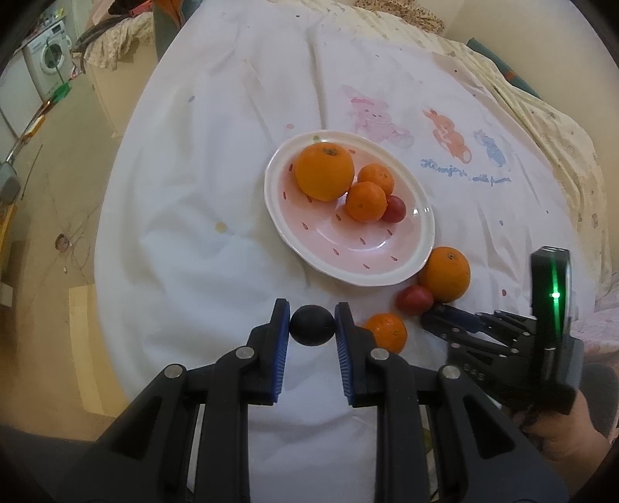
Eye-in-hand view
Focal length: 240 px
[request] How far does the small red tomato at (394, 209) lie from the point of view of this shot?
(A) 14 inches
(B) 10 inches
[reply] B
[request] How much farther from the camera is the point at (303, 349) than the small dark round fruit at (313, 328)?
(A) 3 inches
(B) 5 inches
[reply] A
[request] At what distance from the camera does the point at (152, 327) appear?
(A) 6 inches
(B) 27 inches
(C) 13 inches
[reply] A
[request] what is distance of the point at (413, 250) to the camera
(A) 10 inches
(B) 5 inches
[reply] A
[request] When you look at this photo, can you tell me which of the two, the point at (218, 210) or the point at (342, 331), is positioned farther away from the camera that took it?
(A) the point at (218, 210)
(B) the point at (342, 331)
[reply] A
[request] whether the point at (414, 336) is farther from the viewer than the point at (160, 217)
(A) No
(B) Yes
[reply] B
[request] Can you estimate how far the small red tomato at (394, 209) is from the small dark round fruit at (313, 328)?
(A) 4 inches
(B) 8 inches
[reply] B
